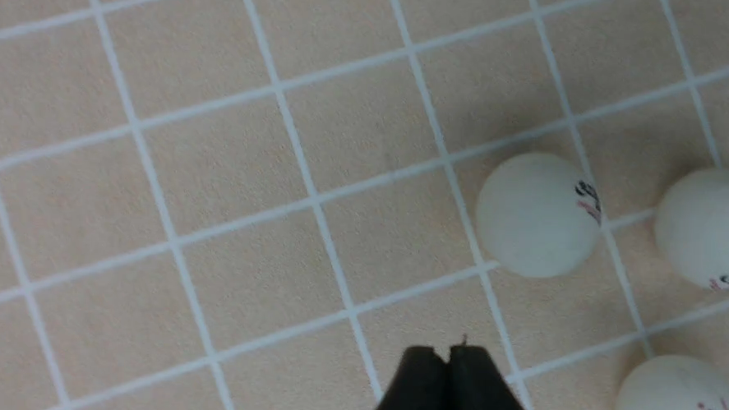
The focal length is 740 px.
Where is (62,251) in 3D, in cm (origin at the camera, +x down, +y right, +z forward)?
(1.6, -9.9, 25.6)

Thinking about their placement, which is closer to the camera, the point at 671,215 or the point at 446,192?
the point at 671,215

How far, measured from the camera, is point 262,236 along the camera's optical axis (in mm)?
258

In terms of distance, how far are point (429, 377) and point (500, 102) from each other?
0.179 meters

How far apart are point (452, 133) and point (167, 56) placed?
10.1 cm

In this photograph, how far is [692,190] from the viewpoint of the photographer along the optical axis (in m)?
0.236

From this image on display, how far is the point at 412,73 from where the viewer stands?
264 millimetres

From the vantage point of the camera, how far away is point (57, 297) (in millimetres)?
255

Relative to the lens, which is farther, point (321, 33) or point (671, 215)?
point (321, 33)

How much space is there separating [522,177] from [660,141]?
2.83 inches

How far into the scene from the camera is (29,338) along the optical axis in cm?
25.4

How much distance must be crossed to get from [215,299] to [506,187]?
4.14 inches

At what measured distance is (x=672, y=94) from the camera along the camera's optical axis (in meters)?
0.267

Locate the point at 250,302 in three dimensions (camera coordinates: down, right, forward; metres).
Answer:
(0.033, -0.039, 0.257)

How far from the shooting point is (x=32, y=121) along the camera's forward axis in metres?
0.258

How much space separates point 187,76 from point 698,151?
185 millimetres

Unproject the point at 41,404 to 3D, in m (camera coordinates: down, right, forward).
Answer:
(0.065, -0.105, 0.253)

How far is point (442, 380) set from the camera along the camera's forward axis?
0.100m

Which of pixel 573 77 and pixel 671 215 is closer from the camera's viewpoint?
pixel 671 215

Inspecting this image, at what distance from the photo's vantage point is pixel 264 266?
0.845 feet

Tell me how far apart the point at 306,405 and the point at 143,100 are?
0.385 ft
